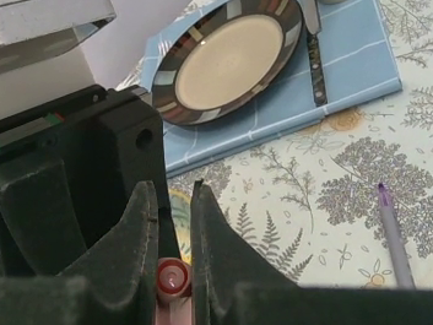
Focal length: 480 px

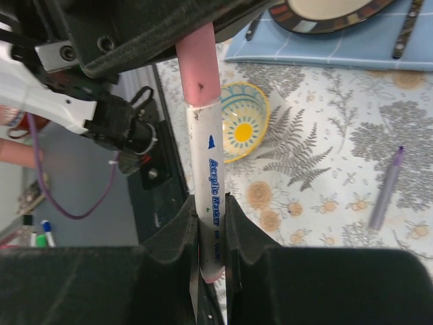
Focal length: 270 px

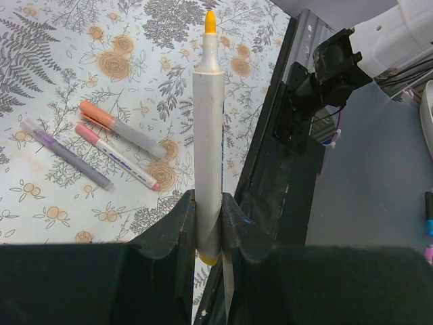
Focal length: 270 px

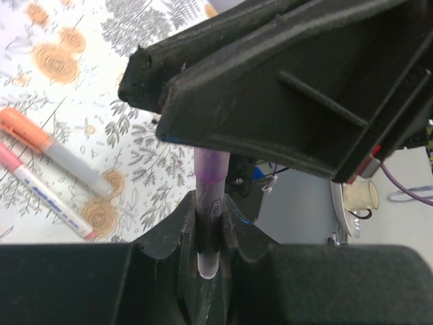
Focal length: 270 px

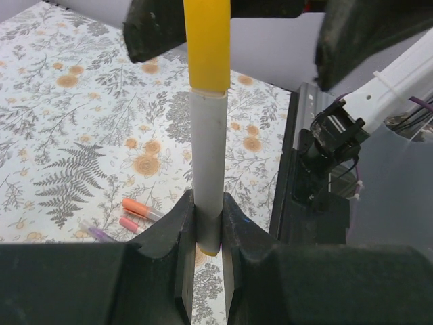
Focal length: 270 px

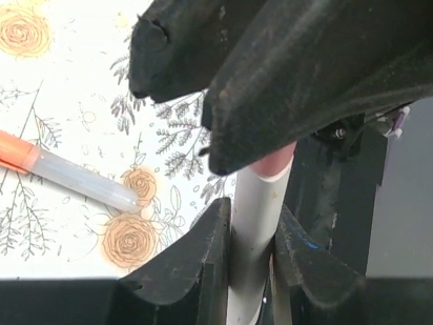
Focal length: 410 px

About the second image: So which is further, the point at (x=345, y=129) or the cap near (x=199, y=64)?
point at (x=345, y=129)

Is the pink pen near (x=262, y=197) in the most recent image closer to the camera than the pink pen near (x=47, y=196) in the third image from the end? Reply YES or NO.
YES

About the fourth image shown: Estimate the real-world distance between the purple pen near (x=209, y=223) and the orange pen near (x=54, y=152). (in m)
0.197

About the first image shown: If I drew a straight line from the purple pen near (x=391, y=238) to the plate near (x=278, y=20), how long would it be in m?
0.306

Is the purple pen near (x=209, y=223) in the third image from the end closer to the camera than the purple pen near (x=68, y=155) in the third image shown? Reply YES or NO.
YES

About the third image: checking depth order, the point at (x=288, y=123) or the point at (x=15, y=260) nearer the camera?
point at (x=15, y=260)

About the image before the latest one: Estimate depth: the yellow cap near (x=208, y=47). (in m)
0.073

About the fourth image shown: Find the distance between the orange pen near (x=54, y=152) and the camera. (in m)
0.244

